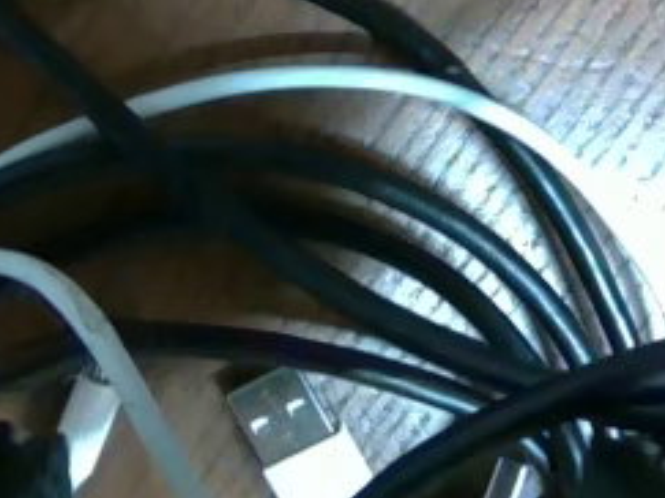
How much distance separates the camera from the spot at pixel (545, 272)? Report lengths in centimetres. A rough figure will do. Number only. -> 14
How much distance separates the camera from the flat white plug at (277, 422)? Report lengths in centimetres. A rough figure will do. Number only. -> 14
How much distance separates the camera from the spot at pixel (143, 17)? Report lengths in centimetres. A rough figure will do. Number only. -> 12
How much distance separates the camera from the spot at pixel (20, 485)? Report lengths in centimetres. A rough figure will do. Number only. -> 8
How much distance separates the camera from the spot at pixel (622, 403)? Report lengths in centimetres. A rough figure will do. Number only. -> 9
How much distance separates the camera from the spot at pixel (121, 190)? Report lengths in centimetres. A rough figure will do. Number only. -> 12
